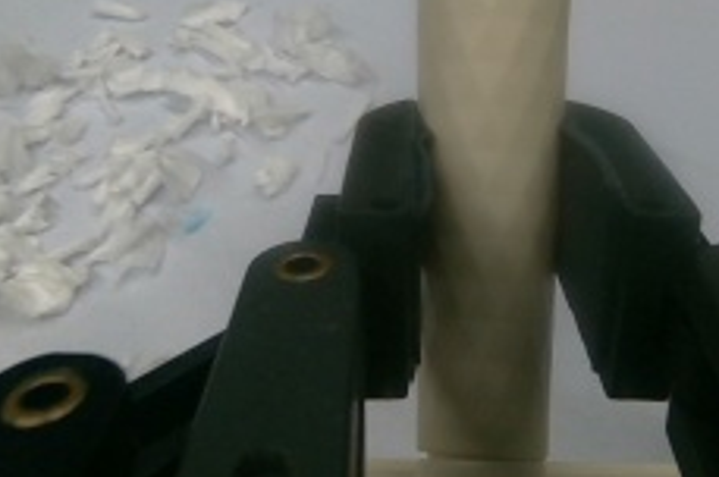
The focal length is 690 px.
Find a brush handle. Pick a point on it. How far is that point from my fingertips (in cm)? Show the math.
Where the fingertips would meet: at (486, 180), depth ≈ 11.2 cm
Brush handle: at (497, 80), depth ≈ 8.9 cm
Ahead = object depth - fingertip depth = 8.9 - 11.2 = -2.3 cm
Right of the fingertips ≈ 0.0 cm
Down from the fingertips ≈ -1.4 cm
Total distance = sqrt(ahead^2 + right^2 + down^2) = sqrt((-2.3)^2 + 0.0^2 + (-1.4)^2) = 2.7 cm
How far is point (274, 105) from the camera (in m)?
0.29
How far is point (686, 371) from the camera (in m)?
0.07
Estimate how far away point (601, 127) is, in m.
0.09
